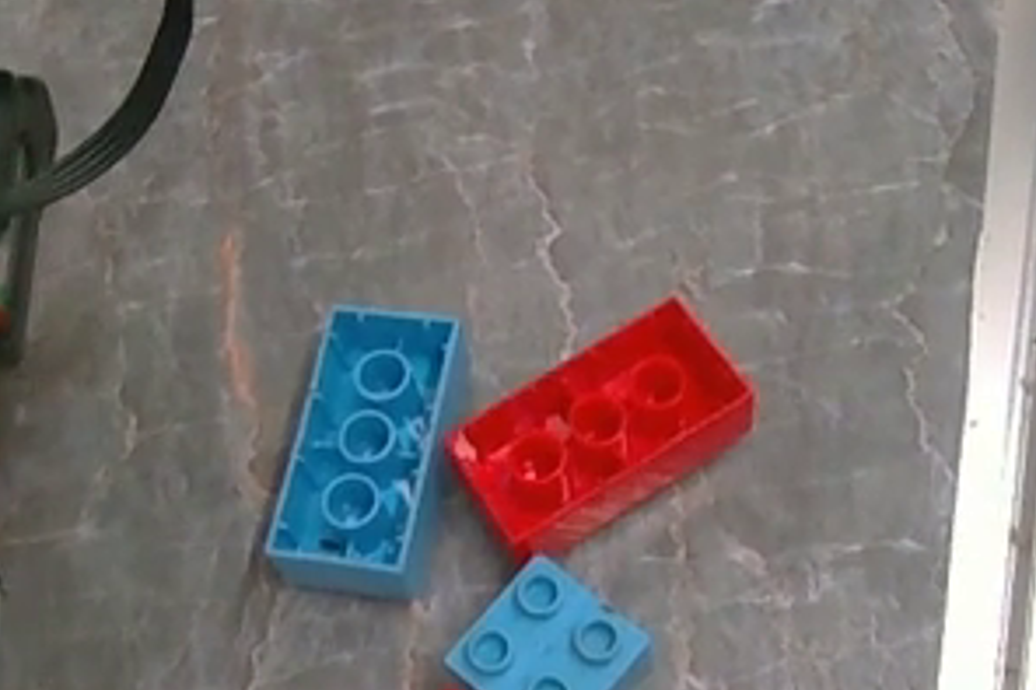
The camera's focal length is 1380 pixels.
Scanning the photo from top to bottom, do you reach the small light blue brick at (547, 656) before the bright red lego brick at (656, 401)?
no

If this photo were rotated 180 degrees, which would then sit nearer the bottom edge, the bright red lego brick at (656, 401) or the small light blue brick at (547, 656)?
the bright red lego brick

